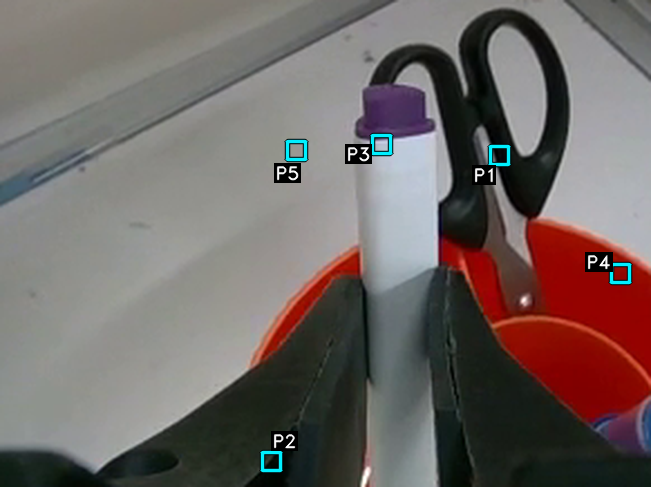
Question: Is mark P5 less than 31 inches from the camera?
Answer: yes

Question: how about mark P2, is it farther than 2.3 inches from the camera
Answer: yes

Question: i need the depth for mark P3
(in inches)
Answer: 5.4 inches

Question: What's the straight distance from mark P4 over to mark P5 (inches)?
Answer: 6.4 inches

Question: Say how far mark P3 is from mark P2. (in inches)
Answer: 2.8 inches

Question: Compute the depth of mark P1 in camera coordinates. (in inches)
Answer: 9.8 inches

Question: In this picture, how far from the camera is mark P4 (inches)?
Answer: 10.3 inches

